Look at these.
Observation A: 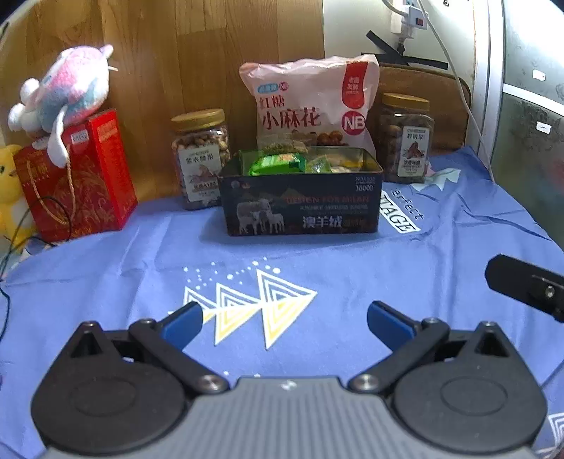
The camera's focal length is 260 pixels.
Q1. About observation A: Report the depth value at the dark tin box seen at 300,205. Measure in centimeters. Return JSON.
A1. {"answer_cm": 31.5}

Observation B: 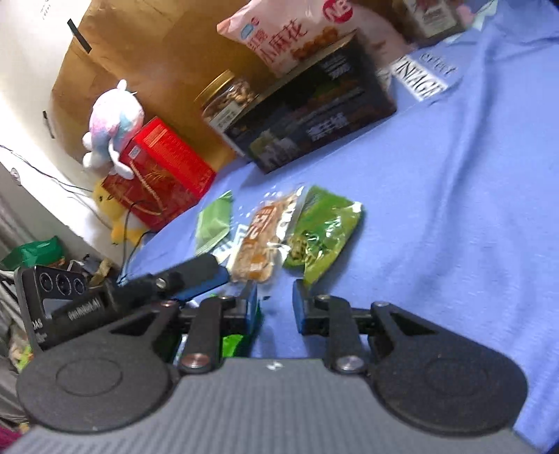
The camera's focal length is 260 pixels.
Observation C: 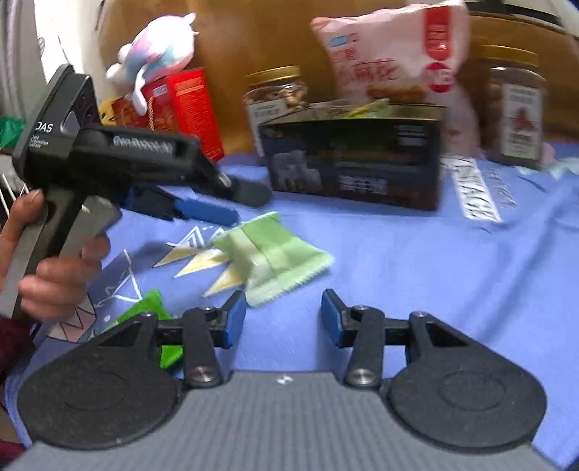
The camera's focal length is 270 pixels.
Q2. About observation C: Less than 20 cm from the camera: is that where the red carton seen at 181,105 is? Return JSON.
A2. {"answer": false}

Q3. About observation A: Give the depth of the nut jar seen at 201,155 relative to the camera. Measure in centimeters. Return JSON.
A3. {"answer_cm": 37.0}

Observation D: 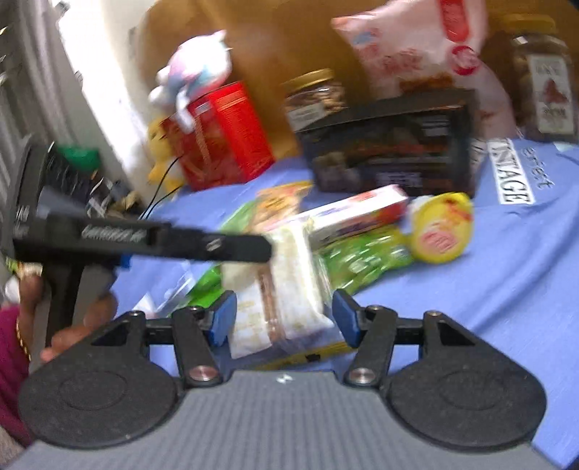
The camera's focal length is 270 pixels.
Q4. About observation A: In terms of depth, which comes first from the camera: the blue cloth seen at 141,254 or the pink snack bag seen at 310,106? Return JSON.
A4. {"answer": "blue cloth"}

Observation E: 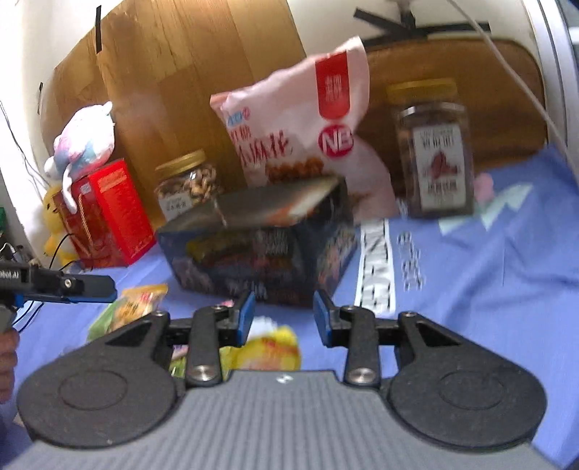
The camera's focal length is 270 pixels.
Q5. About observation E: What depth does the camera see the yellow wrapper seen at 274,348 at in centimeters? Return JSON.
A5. {"answer_cm": 15.4}

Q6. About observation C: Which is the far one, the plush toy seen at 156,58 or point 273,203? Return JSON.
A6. {"answer": "plush toy seen at 156,58"}

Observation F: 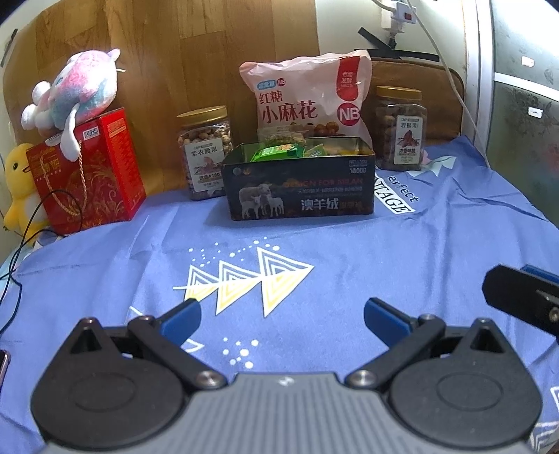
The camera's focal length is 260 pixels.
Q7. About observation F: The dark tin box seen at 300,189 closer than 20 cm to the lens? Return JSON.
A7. {"answer": false}

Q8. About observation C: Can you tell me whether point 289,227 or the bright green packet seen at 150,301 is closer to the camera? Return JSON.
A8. {"answer": "bright green packet seen at 150,301"}

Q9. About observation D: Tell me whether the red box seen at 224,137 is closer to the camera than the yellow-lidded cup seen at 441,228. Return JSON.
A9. {"answer": false}

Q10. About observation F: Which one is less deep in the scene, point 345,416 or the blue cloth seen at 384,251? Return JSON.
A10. {"answer": "point 345,416"}

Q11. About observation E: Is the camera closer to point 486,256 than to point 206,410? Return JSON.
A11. {"answer": false}

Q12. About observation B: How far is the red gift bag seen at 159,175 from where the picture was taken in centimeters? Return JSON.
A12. {"answer_cm": 48.2}

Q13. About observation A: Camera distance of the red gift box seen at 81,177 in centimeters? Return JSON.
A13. {"answer_cm": 30.7}

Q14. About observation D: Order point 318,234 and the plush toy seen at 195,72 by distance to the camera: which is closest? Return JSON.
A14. {"answer": "point 318,234"}

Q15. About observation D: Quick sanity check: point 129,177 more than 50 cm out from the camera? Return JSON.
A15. {"answer": true}

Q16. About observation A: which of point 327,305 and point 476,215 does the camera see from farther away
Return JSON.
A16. {"answer": "point 476,215"}

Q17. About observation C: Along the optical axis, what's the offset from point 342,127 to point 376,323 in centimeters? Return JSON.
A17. {"answer_cm": -15.0}

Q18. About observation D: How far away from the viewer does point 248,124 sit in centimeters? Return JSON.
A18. {"answer_cm": 50.6}

